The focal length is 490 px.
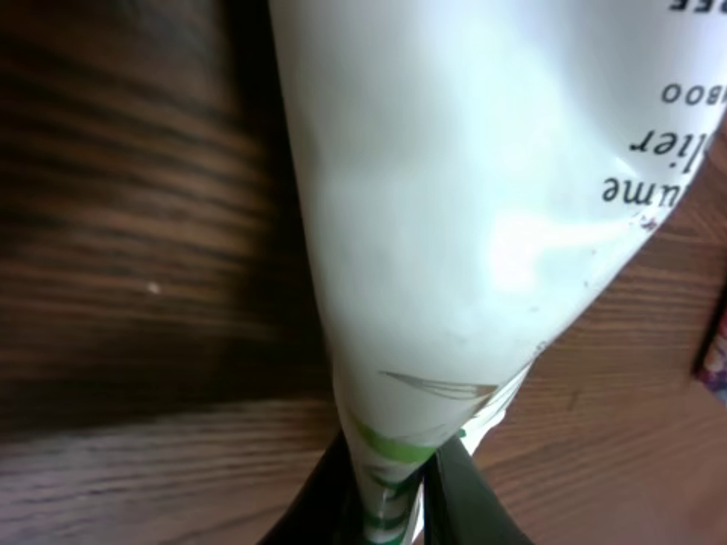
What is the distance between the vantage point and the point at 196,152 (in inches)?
2.79

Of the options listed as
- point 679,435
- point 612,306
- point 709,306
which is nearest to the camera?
point 612,306

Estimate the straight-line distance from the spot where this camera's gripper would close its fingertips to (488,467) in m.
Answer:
0.082

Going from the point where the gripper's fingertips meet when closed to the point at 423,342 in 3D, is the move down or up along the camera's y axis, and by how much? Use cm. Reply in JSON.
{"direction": "up", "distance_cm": 2.5}

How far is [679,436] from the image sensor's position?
0.269m

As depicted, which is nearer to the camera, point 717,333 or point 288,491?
point 288,491

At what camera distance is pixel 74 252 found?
69 millimetres

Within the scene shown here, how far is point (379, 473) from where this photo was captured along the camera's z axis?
0.230ft

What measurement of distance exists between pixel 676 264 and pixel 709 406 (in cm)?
16.3

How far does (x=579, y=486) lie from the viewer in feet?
0.721

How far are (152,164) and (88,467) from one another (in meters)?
0.053

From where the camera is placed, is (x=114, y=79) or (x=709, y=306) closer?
(x=114, y=79)

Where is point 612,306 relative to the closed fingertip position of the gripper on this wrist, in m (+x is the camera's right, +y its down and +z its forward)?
(0.077, -0.023, 0.062)

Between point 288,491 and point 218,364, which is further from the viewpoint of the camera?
point 288,491

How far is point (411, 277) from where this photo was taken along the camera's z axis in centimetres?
6.3

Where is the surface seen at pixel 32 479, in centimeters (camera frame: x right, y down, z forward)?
(-5.2, 3.3, 8.1)

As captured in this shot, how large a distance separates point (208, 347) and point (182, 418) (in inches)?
0.59

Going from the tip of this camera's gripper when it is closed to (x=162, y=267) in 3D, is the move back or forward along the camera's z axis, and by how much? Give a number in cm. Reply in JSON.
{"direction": "back", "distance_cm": 1.9}

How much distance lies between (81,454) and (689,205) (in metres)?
0.177

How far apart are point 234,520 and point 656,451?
0.806 feet

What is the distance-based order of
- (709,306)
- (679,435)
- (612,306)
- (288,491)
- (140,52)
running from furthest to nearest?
(679,435), (709,306), (612,306), (288,491), (140,52)

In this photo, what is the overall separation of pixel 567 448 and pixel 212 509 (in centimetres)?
14.4

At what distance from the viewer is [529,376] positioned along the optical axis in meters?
0.150

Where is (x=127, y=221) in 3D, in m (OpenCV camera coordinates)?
(-0.033, -0.007, 0.070)

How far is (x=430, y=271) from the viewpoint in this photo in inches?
2.45

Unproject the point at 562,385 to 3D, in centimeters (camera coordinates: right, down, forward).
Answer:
(6.8, 3.9, 16.4)

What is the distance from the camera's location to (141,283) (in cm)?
7.5
